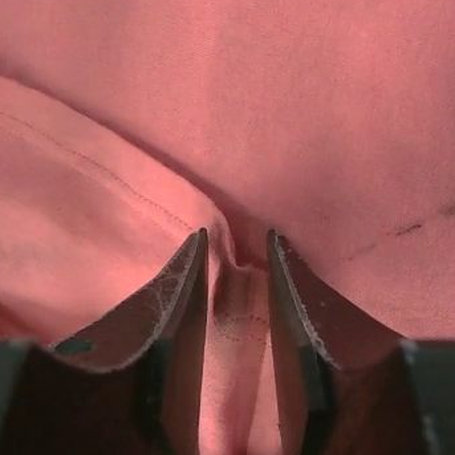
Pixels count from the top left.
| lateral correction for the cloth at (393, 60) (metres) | right: 0.039 |
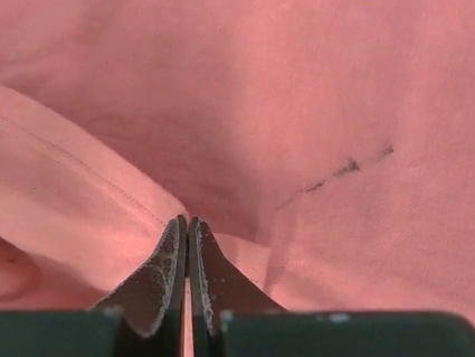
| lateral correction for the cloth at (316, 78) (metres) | right: 0.049 |
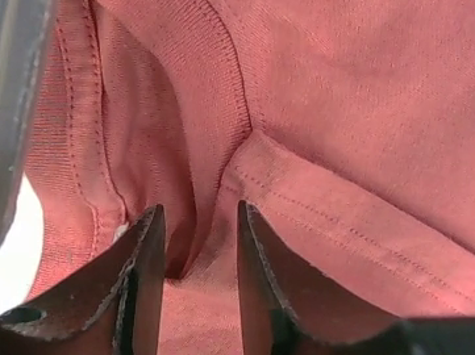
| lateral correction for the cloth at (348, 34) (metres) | right: 0.044 |
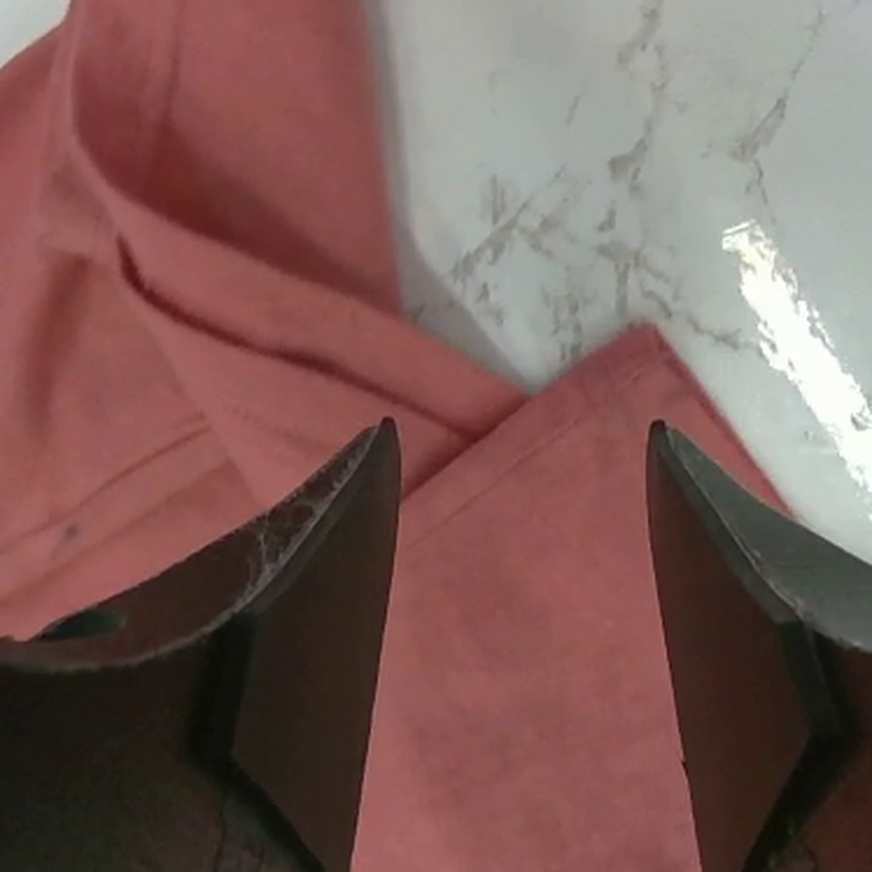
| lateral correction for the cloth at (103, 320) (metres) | left: 0.100 |
